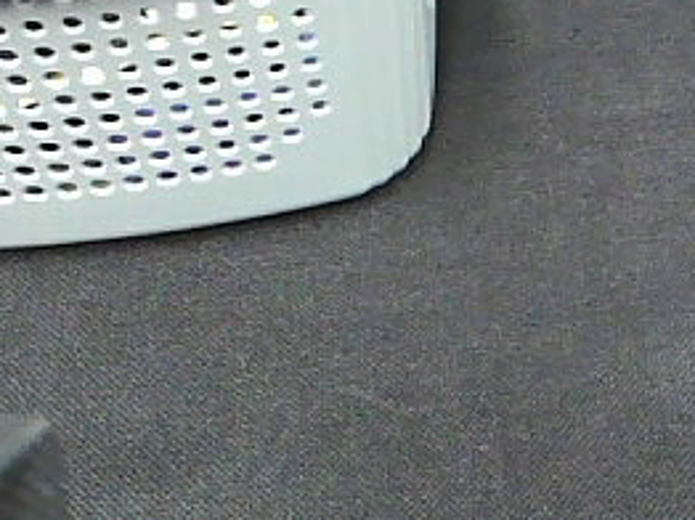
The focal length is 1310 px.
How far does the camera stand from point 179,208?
42.9 centimetres

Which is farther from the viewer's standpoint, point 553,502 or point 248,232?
point 248,232

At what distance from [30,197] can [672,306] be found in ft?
0.661

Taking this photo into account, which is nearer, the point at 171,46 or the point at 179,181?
the point at 171,46

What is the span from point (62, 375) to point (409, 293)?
0.108 metres

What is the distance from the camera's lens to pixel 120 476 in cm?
39.8

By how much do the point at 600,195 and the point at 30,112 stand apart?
0.180 meters

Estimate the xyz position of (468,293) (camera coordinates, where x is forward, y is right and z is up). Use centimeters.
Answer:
(41.6, 3.8, -1.1)

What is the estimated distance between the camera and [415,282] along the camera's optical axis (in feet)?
1.379

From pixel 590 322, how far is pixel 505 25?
0.135m

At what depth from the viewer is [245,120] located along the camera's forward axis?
39.5 cm

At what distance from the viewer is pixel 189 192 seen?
16.60 inches

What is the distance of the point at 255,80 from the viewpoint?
0.381 metres

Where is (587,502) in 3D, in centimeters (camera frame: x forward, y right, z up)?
(37.2, 6.8, -6.9)

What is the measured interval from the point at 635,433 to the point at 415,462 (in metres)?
0.065

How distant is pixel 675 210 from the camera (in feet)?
1.389

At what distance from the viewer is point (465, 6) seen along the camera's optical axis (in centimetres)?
49.1

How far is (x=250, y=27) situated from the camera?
362 millimetres

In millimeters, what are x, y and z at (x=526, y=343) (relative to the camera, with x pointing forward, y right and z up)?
(403, 55, -26)

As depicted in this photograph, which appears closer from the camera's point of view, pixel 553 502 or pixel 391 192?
pixel 553 502

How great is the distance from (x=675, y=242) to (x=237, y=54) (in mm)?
153
